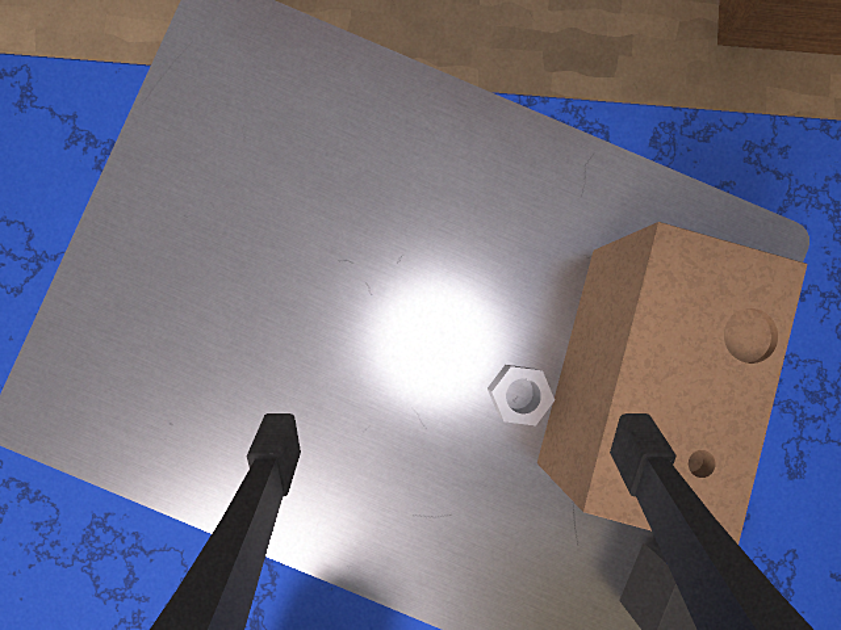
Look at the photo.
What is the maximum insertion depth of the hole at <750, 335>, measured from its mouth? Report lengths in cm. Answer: 0.4
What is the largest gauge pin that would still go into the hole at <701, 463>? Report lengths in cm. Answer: 1.3
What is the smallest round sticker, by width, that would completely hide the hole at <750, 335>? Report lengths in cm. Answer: 2.5
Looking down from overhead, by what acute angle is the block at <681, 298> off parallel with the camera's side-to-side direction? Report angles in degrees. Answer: 74
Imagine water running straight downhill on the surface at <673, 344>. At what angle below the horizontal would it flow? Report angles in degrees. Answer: 0
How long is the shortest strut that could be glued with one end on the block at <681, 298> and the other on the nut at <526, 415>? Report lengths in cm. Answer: 0.5
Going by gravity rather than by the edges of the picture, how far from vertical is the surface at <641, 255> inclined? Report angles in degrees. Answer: 0
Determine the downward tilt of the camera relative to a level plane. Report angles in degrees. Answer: 88
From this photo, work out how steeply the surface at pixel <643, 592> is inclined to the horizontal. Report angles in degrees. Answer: 90
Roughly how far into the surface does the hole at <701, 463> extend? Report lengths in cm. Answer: 0.9
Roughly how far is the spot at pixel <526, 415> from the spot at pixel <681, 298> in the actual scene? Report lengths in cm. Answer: 10.4
